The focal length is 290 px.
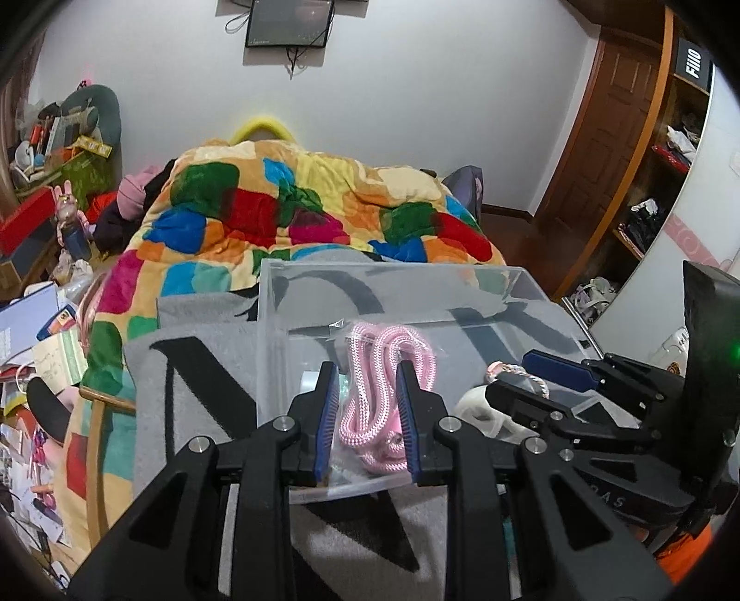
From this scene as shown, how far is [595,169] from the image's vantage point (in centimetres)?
141.1

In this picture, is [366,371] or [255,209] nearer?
[366,371]

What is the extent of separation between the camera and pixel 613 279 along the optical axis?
1307 millimetres

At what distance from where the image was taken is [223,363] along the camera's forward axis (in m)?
0.207

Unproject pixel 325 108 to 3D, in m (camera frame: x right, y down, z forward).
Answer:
(-0.241, -1.027, 1.273)

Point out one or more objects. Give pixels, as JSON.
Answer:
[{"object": "bagged pink rope", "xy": [384, 383]}]

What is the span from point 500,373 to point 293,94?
1.552 m

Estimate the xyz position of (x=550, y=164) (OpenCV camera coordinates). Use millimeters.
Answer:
(1507, -1121, 1827)

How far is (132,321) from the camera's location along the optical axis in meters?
0.326

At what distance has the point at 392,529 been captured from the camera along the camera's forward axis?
143 millimetres

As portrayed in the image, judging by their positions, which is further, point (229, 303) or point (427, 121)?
point (427, 121)

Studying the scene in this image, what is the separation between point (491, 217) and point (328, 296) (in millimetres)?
2237

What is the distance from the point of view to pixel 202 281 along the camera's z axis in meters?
0.429

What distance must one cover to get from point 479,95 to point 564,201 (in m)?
1.074

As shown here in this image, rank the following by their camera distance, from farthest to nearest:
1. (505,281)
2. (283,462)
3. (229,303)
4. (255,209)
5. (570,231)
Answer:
(570,231) → (255,209) → (229,303) → (505,281) → (283,462)

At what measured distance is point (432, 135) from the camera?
1531 mm

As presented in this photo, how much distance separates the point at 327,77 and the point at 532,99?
4.629 ft

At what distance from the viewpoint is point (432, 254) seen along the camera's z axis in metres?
0.600
